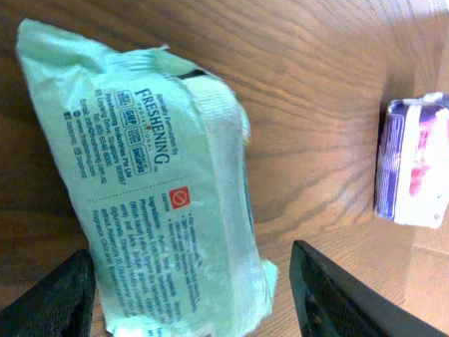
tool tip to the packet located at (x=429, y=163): 31.5 cm
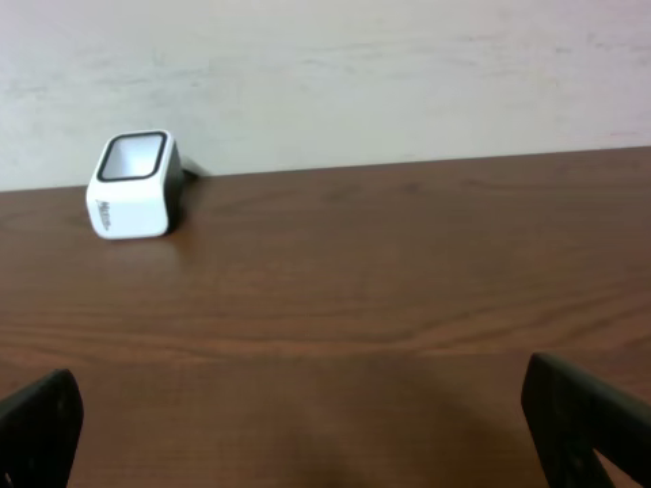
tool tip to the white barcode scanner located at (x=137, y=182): 42.0 cm
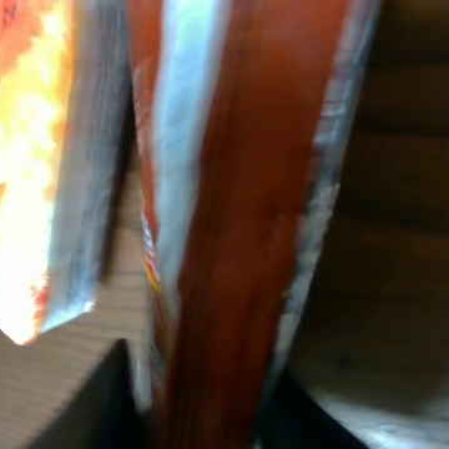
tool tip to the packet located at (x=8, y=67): 7.3 cm
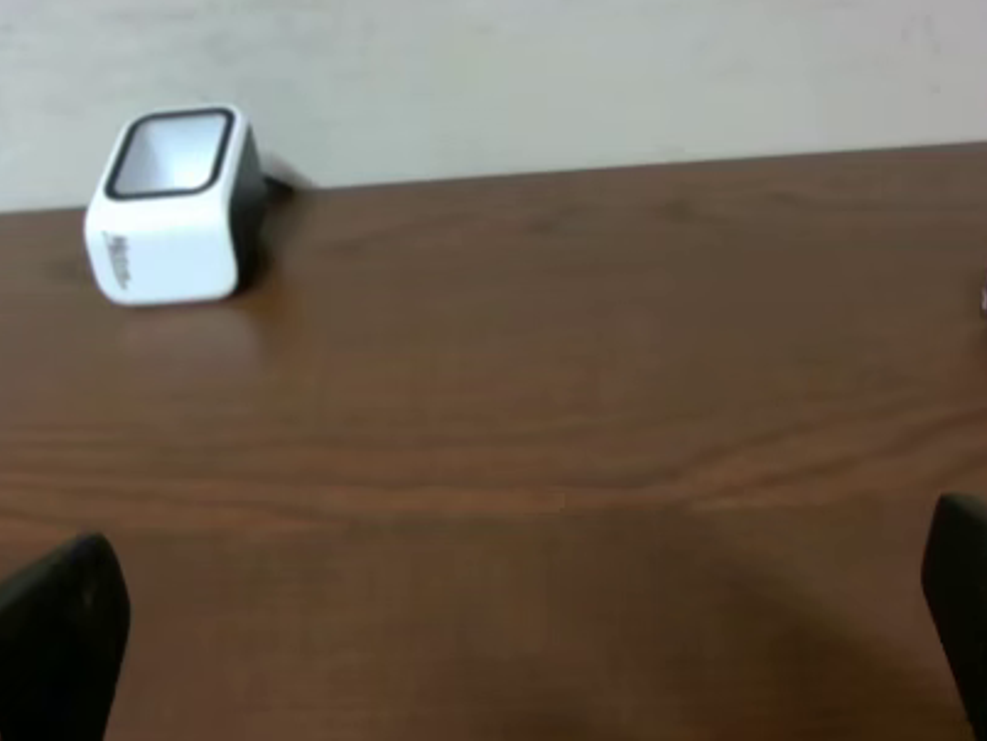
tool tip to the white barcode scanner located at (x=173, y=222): 41.8 cm
